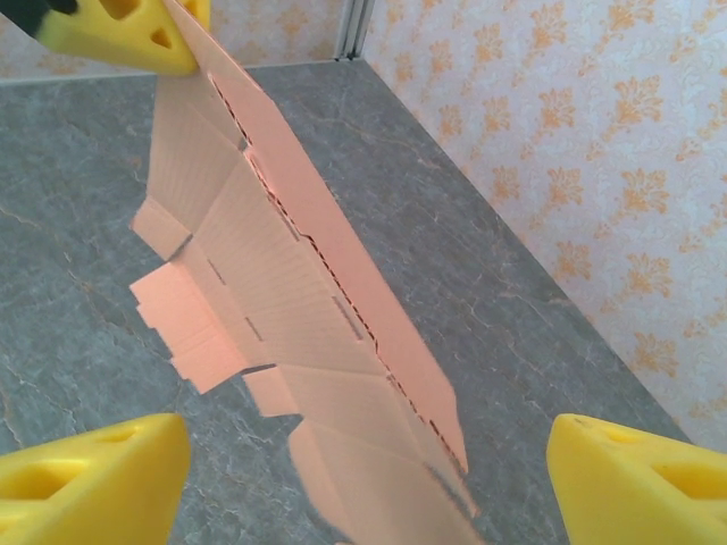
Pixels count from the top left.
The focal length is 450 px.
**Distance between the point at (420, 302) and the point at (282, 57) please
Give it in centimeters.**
Approx. 55.9 centimeters

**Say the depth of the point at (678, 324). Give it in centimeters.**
Approx. 48.0 centimeters

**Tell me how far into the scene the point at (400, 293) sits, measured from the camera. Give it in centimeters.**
Approx. 51.4 centimeters

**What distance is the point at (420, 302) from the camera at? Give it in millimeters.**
Approx. 516 millimeters

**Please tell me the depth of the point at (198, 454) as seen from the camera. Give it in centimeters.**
Approx. 36.6 centimeters

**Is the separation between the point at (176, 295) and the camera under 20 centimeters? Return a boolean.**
False

